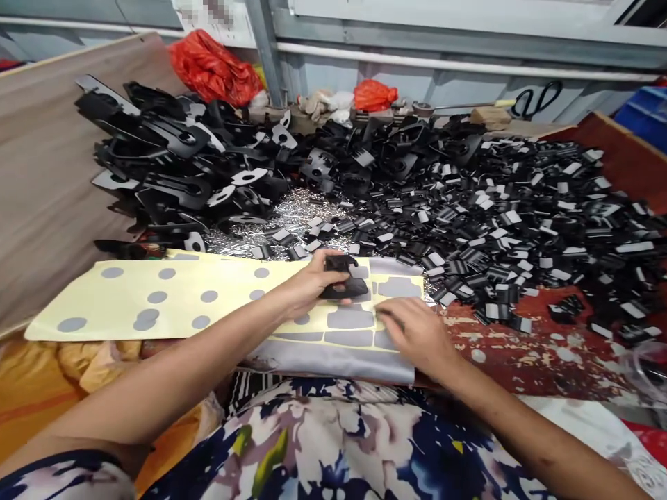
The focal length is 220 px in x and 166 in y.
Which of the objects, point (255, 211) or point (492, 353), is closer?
point (492, 353)

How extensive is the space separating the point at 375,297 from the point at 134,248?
50.6 cm

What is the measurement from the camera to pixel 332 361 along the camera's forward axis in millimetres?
336

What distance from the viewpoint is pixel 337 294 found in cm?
32.6

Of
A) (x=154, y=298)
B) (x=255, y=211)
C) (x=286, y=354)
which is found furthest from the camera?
(x=255, y=211)

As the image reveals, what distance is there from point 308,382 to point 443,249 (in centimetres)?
36.7

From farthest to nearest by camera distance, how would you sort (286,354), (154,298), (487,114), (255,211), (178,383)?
(487,114)
(255,211)
(154,298)
(286,354)
(178,383)

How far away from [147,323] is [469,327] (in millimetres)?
538

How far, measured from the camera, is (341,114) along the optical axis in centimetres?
60.6

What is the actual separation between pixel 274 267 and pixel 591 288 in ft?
2.07

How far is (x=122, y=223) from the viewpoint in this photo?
1.522ft

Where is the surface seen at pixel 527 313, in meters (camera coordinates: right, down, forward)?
(0.370, 0.160, 0.389)

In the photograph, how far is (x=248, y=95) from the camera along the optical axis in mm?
620

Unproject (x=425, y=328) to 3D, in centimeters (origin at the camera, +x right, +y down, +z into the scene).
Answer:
(12.0, 13.4, 27.7)

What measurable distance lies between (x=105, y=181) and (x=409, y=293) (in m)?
0.60

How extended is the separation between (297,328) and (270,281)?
4.78 inches

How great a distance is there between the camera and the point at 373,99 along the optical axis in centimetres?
57.3

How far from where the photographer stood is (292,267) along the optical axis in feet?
1.41

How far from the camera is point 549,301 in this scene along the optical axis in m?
0.40

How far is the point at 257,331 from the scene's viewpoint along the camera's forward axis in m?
0.27

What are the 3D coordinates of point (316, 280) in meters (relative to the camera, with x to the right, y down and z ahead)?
(-0.021, 0.052, 0.288)

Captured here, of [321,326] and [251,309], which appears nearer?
[251,309]
